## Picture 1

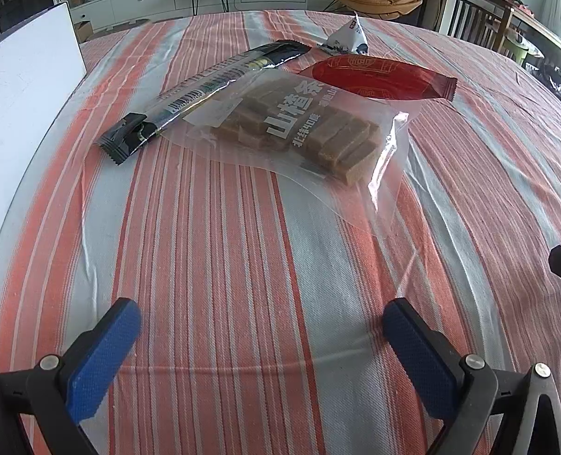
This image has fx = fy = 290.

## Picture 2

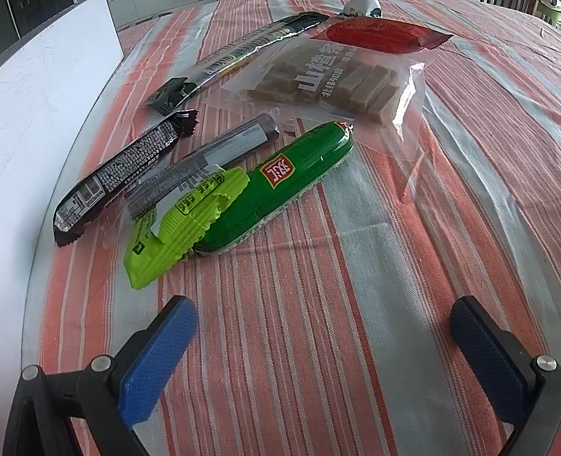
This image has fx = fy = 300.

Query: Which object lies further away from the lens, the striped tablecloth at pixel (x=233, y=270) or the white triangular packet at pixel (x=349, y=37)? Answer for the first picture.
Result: The white triangular packet.
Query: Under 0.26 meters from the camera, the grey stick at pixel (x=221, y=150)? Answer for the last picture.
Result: Yes.
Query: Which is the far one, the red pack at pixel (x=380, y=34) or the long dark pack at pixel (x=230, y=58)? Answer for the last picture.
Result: The long dark pack.
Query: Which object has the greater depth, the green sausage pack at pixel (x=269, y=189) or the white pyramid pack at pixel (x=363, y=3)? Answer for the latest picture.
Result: The white pyramid pack.
